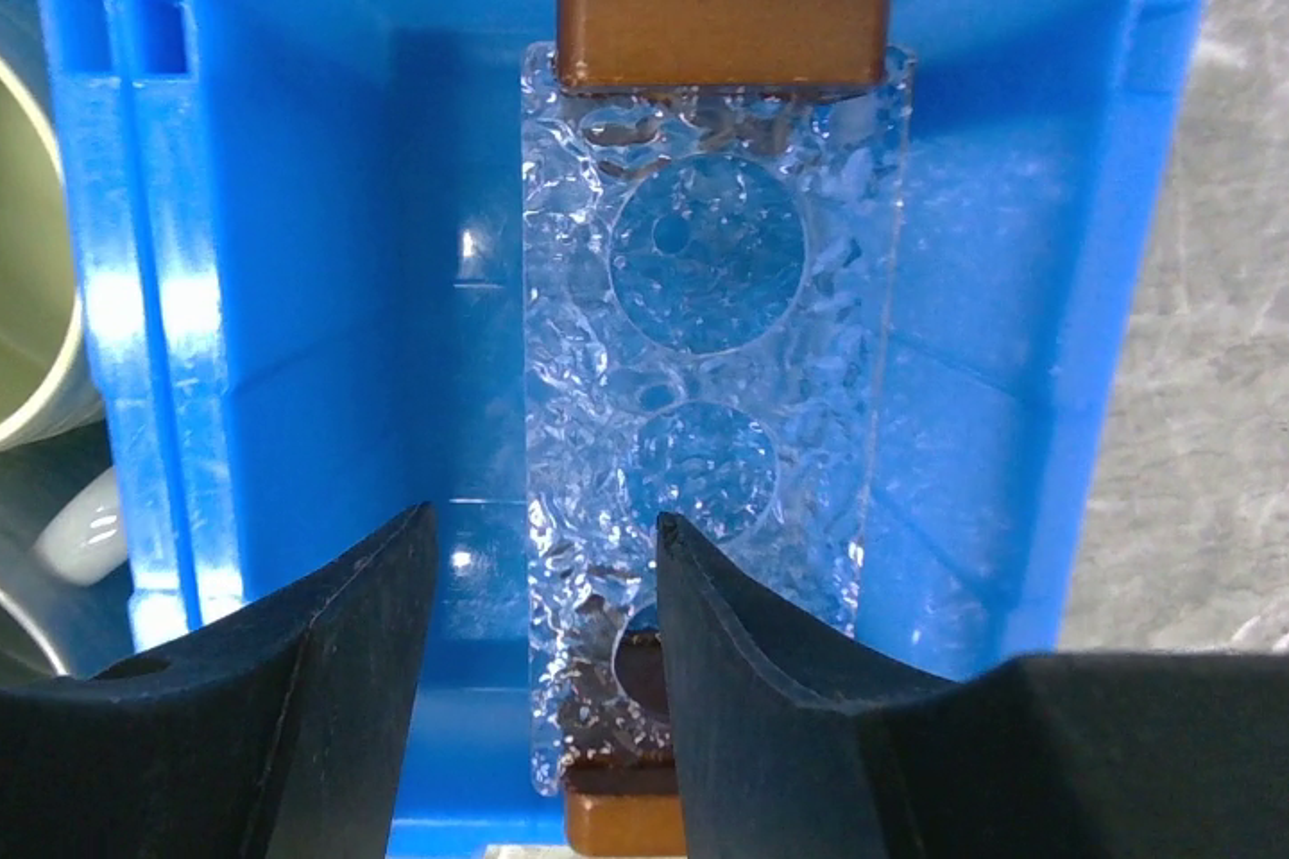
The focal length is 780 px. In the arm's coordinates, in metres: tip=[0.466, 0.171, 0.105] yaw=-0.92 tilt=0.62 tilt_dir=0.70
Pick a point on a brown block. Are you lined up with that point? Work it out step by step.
Brown block: at (632, 43)
Going straight down, the gripper lands at: (548, 486)
Error right in the image ~ 0.017 m
Error up in the image ~ 0.086 m
Image right, in the arm's axes = (cos(yaw), sin(yaw)) = (cos(-0.92), sin(-0.92)) = (0.606, -0.796)
Image up, in the arm's axes = (-sin(yaw), cos(yaw)) = (0.796, 0.606)
Move = error right * image right + error up * image up = 0.017 * (0.606, -0.796) + 0.086 * (0.796, 0.606) = (0.079, 0.039) m
Target = tip + move = (0.466, 0.171) + (0.079, 0.039) = (0.545, 0.210) m
Length of the move = sqrt(0.079**2 + 0.039**2) = 0.088 m
Lined up (within 0.02 m)? 0.088 >= 0.02, so no
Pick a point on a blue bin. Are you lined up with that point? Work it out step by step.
Blue bin: at (290, 133)
Going straight down, the gripper lands at: (548, 486)
Error right in the image ~ -0.045 m
Error up in the image ~ 0.072 m
Image right, in the arm's axes = (cos(yaw), sin(yaw)) = (cos(-0.92), sin(-0.92)) = (0.606, -0.796)
Image up, in the arm's axes = (-sin(yaw), cos(yaw)) = (0.796, 0.606)
Move = error right * image right + error up * image up = -0.045 * (0.606, -0.796) + 0.072 * (0.796, 0.606) = (0.030, 0.079) m
Target = tip + move = (0.466, 0.171) + (0.030, 0.079) = (0.496, 0.250) m
Length of the move = sqrt(0.030**2 + 0.079**2) = 0.085 m
Lined up (within 0.02 m)? 0.085 >= 0.02, so no
